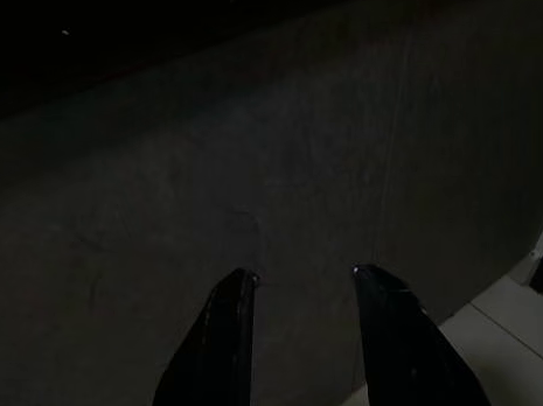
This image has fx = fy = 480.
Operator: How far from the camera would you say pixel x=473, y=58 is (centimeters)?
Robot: 45.7 centimeters
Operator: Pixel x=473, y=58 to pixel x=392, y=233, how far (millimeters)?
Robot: 202 millimeters
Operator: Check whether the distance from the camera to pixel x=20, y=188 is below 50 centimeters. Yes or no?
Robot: yes
